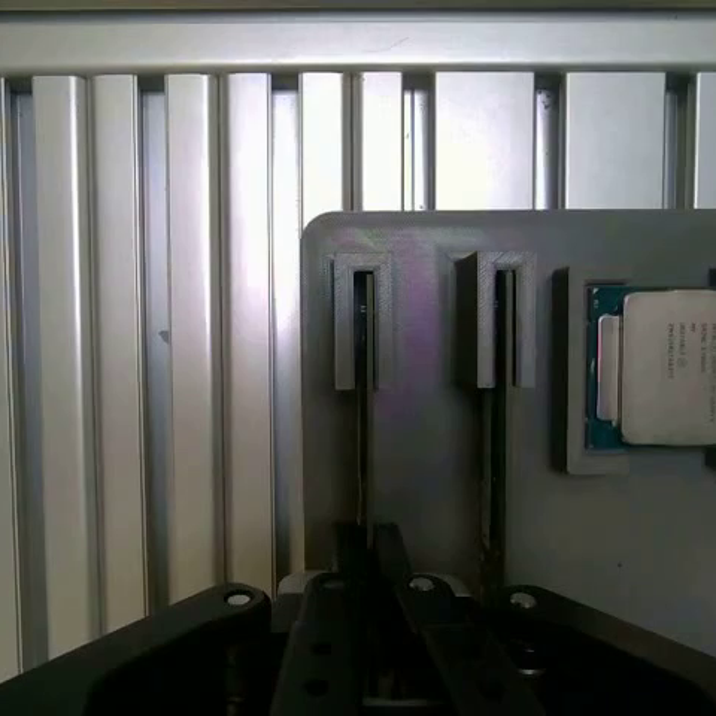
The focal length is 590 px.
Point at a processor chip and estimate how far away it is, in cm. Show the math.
Position in the image: (688, 342)
Edge pixels: (689, 290), (689, 445)
Size in the image = 445 − 290 = 155 px
True size ≈ 4.2 cm
Depth = focal length × true size / size in the image = 590 × 4.2 / 155 = 16.0 cm
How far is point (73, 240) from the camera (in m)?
0.180
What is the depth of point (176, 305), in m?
0.181
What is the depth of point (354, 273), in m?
0.152
